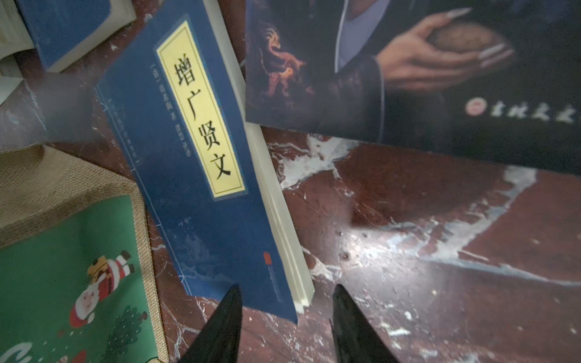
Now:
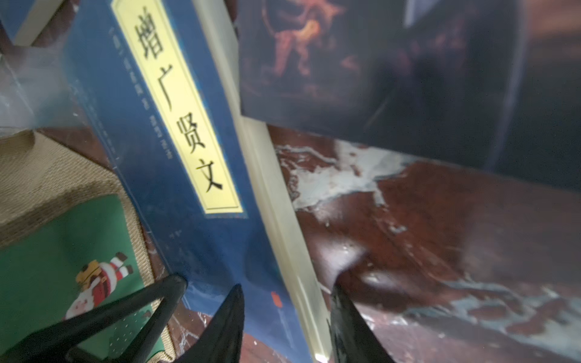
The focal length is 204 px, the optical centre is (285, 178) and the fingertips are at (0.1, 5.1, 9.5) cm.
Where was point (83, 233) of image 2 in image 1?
[97, 229]
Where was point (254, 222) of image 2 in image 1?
[254, 196]
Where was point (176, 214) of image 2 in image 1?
[188, 202]
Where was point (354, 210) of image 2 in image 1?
[321, 184]
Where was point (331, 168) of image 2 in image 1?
[305, 156]
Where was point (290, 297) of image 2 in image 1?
[279, 253]
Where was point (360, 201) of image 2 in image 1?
[325, 177]
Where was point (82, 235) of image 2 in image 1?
[96, 231]
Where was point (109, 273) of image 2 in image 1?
[114, 270]
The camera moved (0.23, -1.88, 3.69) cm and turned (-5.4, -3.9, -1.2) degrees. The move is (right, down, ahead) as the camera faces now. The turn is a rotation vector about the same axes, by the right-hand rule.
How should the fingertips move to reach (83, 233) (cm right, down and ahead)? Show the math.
Match in image 1: (97, 229)
Lens distortion: small
Without the rotation = (97, 229) rotated by (5.4, 3.9, 1.2) degrees = (123, 203)
Shift in x = 123 - 83 = 40 px
Pixels from centre = 123 - 285 = -162 px
Depth = (focal length * move right - pixels from centre * move ahead) / shift = (204 * 0.23 - (-162) * 3.69) / 40 = (46.92 - (-597.78)) / 40 = 644.7 / 40 = 16.1 cm
Right of the camera ≈ -16.0 cm
Down from the camera ≈ 4.1 cm
Offset = (right, down, depth) - fingertips = (-16.0, 4.1, 16.1) - (0.1, 5.1, 9.5) = (-16.1, -1.0, 6.6) cm
Would the fingertips close on that exact spot? no
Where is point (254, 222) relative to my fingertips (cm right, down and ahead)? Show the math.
Match in image 1: (254, 196)
Lens distortion: small
Without the rotation = (254, 196) rotated by (5.4, 3.9, 1.2) degrees = (268, 176)
Shift in y = 176 - 222 = -46 px
Pixels from centre = 176 - 178 = -2 px
Depth = (focal length * move down - pixels from centre * move ahead) / shift = (204 * (-1.88) - (-2) * 3.69) / (-46) = (-383.52 - (-7.38)) / (-46) = -376.14 / (-46) = 8.2 cm
Right of the camera ≈ -1.2 cm
Down from the camera ≈ 1.6 cm
Offset = (right, down, depth) - fingertips = (-1.2, 1.6, 8.2) - (0.1, 5.1, 9.5) = (-1.3, -3.5, -1.3) cm
Would the fingertips close on that exact spot? no
